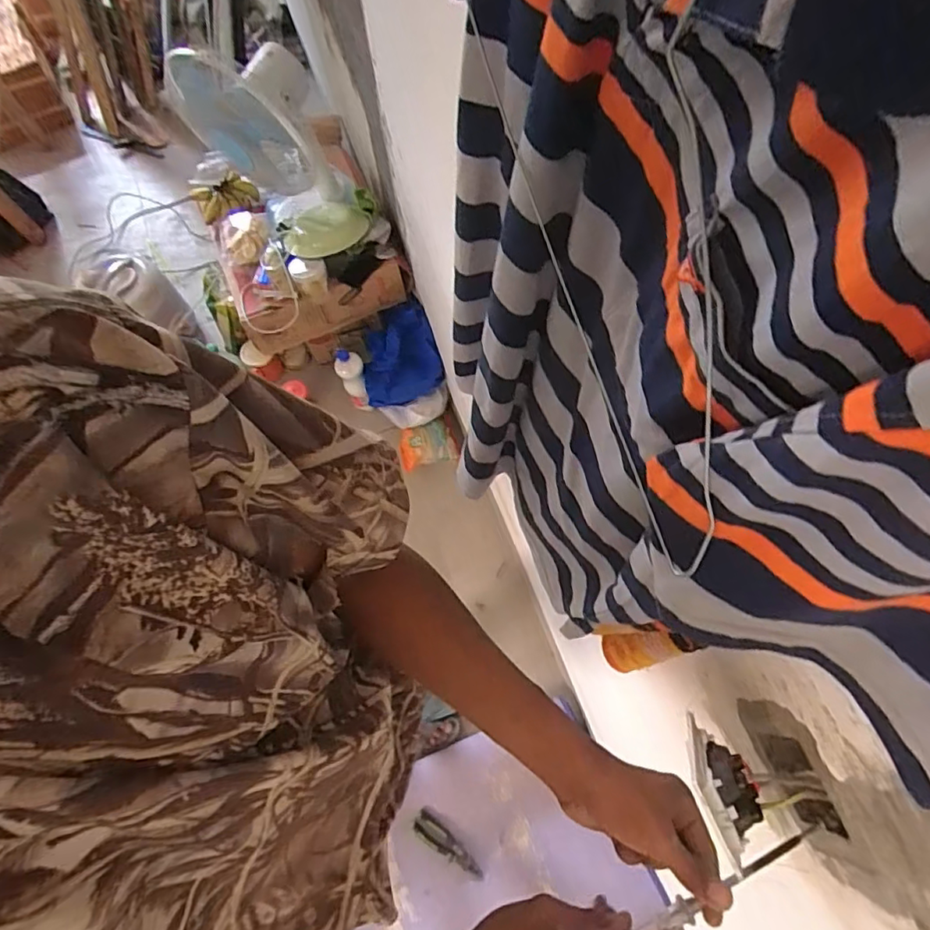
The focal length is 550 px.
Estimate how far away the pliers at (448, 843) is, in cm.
127.0
